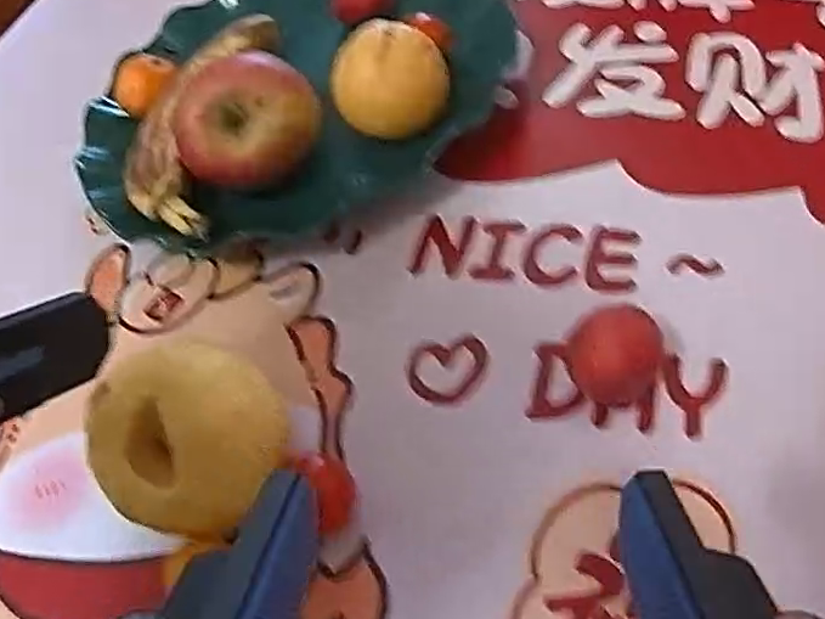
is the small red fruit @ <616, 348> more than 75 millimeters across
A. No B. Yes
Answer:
A.
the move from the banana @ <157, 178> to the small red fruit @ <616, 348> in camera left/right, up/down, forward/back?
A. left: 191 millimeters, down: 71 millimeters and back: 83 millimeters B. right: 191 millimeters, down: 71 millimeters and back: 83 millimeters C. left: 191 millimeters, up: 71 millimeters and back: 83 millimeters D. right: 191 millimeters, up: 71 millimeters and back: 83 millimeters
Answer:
B.
